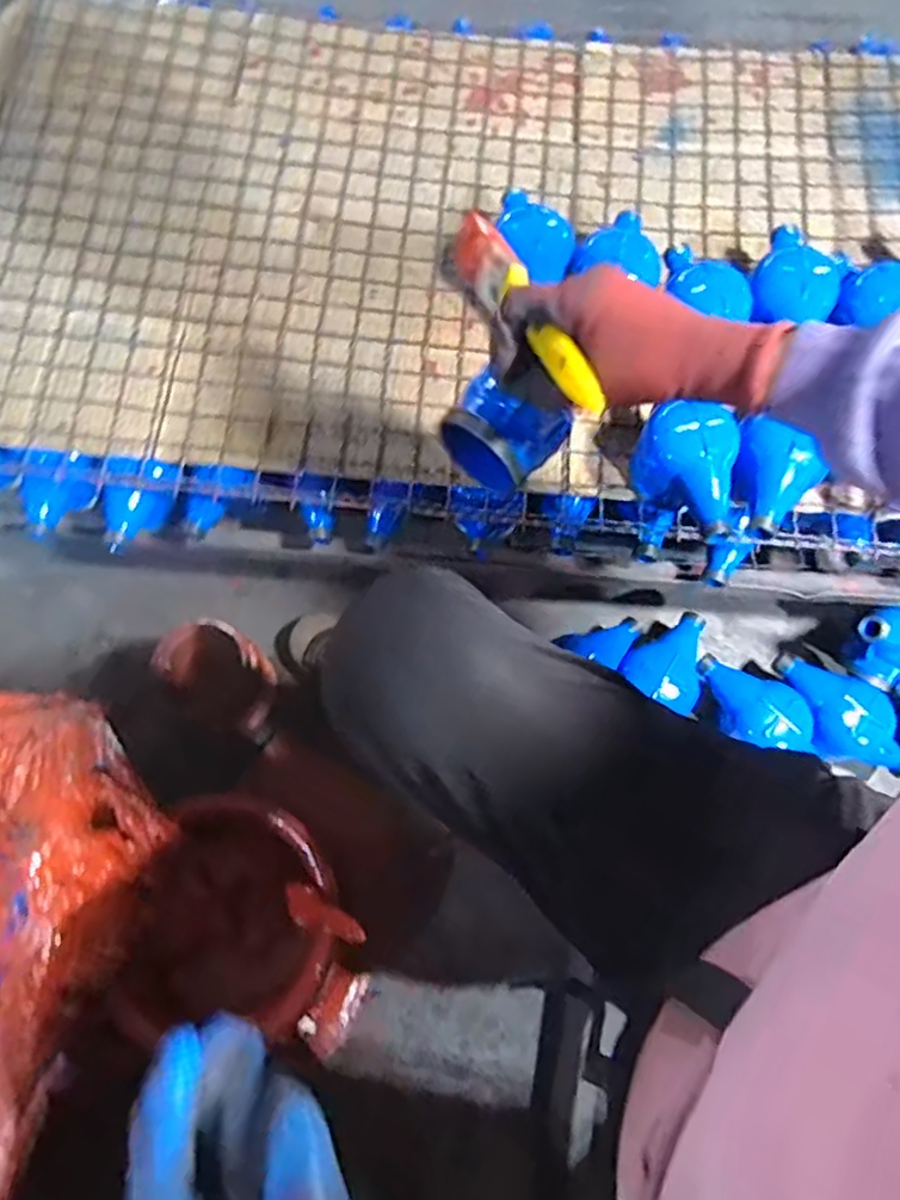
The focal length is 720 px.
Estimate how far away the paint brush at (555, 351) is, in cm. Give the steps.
Edge pixels: (464, 216), (598, 417)
Physical size across the view ≈ 15.1 cm
Size in pixels = sqrt((598 - 464)^2 + (417 - 216)^2) = 242 px
Depth = focal length * physical size / size in pixels = 720 * 15.1 / 242 = 44.9 cm
